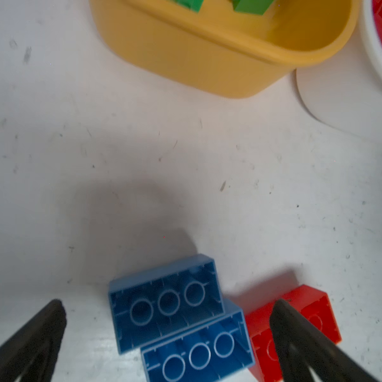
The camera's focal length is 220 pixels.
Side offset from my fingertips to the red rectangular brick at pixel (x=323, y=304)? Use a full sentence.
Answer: The arm's lateral step to align the jaws with the red rectangular brick at pixel (x=323, y=304) is 10.8 cm to the right.
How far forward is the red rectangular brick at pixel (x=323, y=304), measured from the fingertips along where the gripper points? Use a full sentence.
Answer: The forward offset of the red rectangular brick at pixel (x=323, y=304) from the gripper's fingertips along the tool axis is 3.4 cm.
